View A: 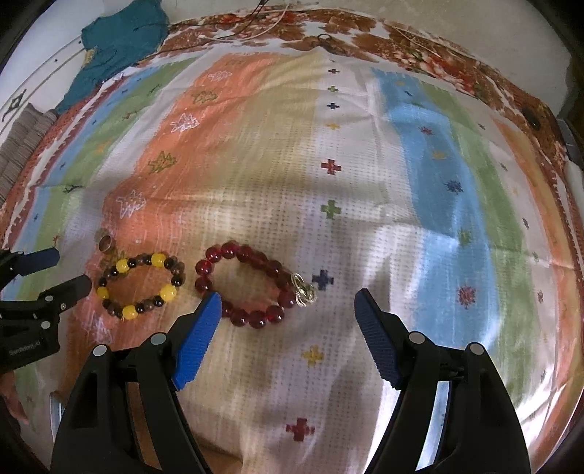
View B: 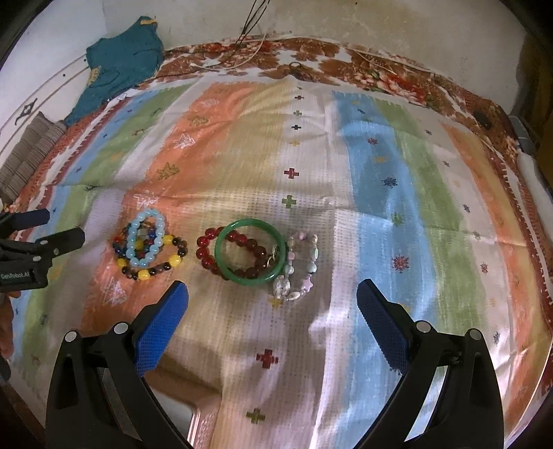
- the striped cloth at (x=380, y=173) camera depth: 28 cm
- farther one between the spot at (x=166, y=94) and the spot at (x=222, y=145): the spot at (x=166, y=94)
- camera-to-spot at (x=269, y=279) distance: 20 cm
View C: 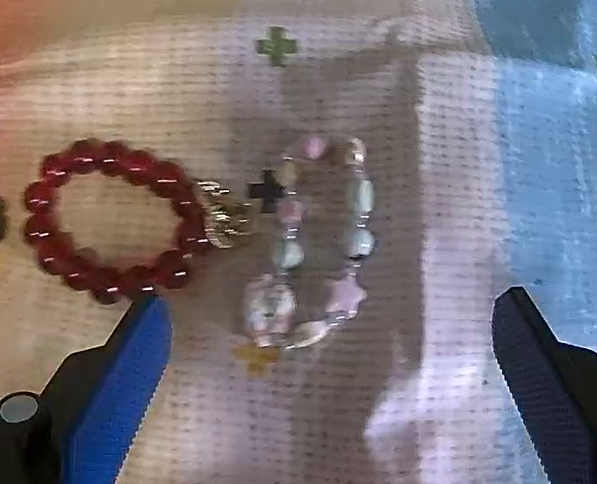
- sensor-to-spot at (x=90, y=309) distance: 18 cm
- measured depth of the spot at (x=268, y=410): 17 cm
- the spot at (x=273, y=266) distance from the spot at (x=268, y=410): 5 cm
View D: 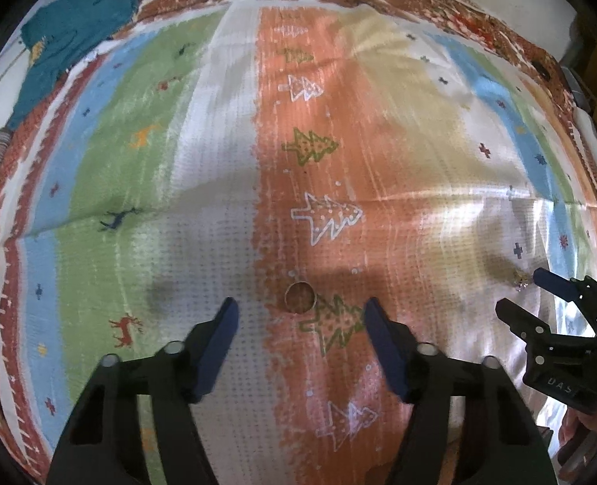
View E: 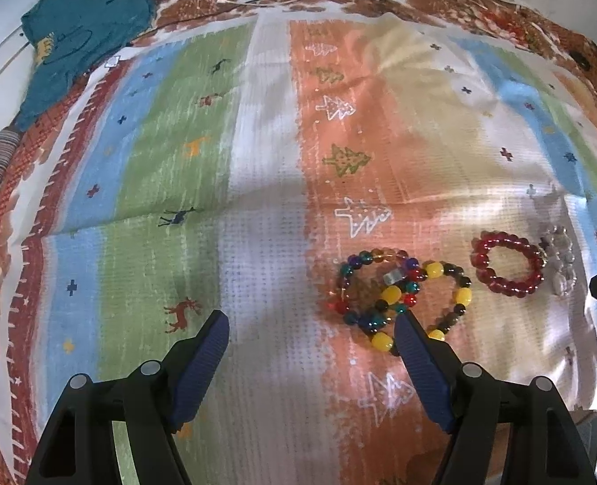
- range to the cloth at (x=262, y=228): 20 cm
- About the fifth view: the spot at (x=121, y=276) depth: 19 cm
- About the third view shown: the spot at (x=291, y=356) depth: 17 cm
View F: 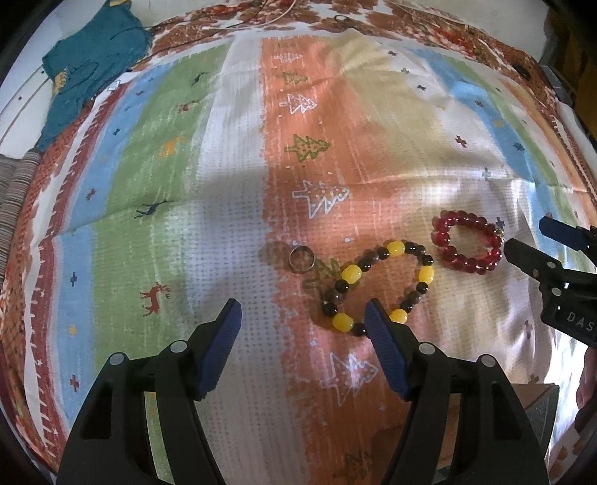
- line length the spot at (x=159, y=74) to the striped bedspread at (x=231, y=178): 36 cm
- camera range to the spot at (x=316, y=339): 14 cm
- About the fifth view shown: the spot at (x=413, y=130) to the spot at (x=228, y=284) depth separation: 6 cm
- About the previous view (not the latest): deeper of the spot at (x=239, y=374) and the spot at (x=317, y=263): the spot at (x=317, y=263)
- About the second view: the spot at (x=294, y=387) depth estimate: 15 cm
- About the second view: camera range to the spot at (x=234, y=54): 56 cm
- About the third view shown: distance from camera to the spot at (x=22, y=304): 18 cm
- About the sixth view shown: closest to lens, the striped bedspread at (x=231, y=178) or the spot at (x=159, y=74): the striped bedspread at (x=231, y=178)
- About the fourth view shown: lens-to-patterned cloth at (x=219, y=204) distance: 14 cm
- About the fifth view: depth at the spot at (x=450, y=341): 17 cm
